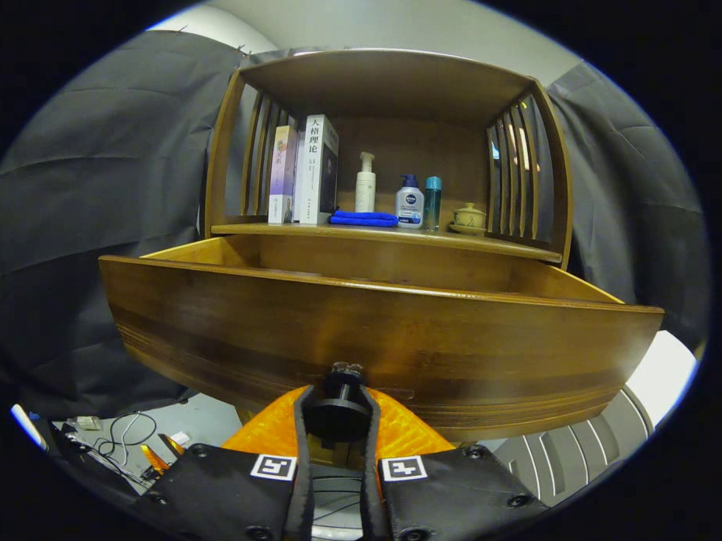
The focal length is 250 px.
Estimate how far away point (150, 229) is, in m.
0.712
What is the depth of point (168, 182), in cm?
71.9
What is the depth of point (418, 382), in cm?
15.2
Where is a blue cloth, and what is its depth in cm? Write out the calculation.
Pixel: (346, 218)
Endpoints: (331, 217), (397, 220)
Apparent size = √((397 - 331)² + (220 - 217)²) = 66 px
Real size ≈ 13.7 cm
Depth = focal length × real size / apparent size = 250 × 13.7 / 66 = 51.9 cm
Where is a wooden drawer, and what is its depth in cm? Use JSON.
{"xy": [484, 336], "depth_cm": 13.6}
